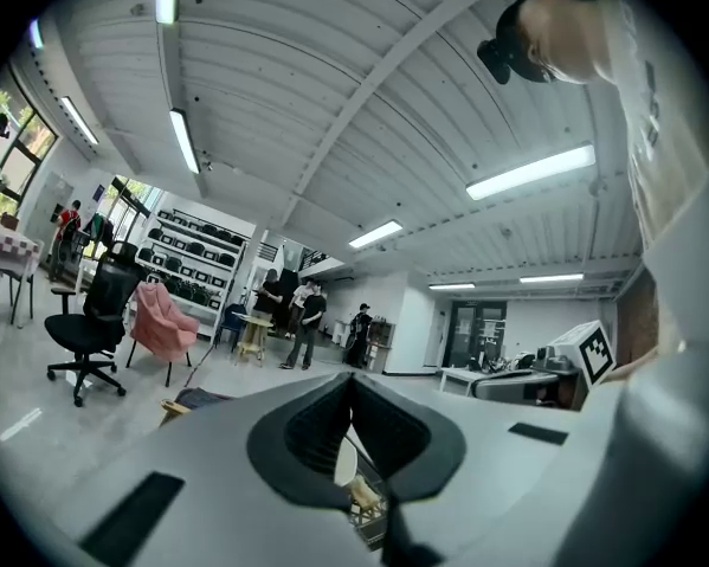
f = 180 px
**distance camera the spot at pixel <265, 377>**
7.3 feet

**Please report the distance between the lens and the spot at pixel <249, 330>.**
9.2 feet

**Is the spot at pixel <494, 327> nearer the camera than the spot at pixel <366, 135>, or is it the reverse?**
the spot at pixel <366, 135>

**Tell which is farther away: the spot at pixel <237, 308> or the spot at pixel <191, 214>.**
the spot at pixel <191, 214>

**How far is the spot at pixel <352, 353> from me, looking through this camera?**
14.5 feet

